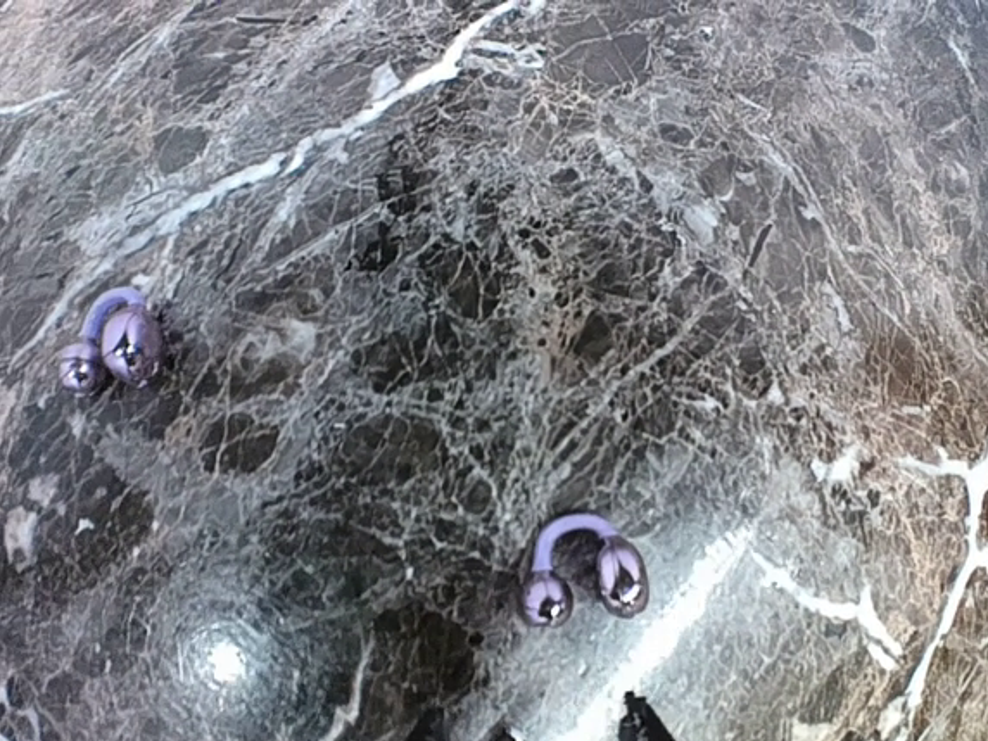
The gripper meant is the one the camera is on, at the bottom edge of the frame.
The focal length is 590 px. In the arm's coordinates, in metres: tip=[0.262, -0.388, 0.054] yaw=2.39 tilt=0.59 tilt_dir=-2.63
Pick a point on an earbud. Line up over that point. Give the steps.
Earbud: at (121, 337)
Going straight down, the gripper lands at: (505, 670)
Offset right in the image ≈ -0.087 m
Offset up in the image ≈ 0.075 m
Image right, in the arm's axes = (cos(yaw), sin(yaw)) = (cos(2.39), sin(2.39)) = (-0.731, 0.683)
Image up, in the arm's axes = (-sin(yaw), cos(yaw)) = (-0.683, -0.731)
Move = offset right · image right + offset up · image up = -0.087 · (-0.731, 0.683) + 0.075 · (-0.683, -0.731) = (0.012, -0.114) m
Goal = tip + move = (0.262, -0.388) + (0.012, -0.114) = (0.274, -0.502) m
Distance to move = √(0.012² + (-0.114)²) = 0.115 m
Lined up already (within 0.02 m)? 0.115 ≥ 0.02, so no
